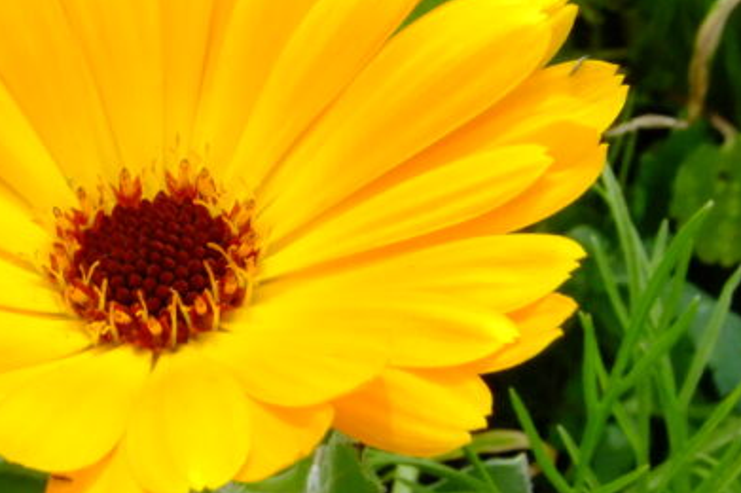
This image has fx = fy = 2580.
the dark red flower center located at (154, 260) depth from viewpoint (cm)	18.7
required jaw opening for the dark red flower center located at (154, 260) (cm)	1.5
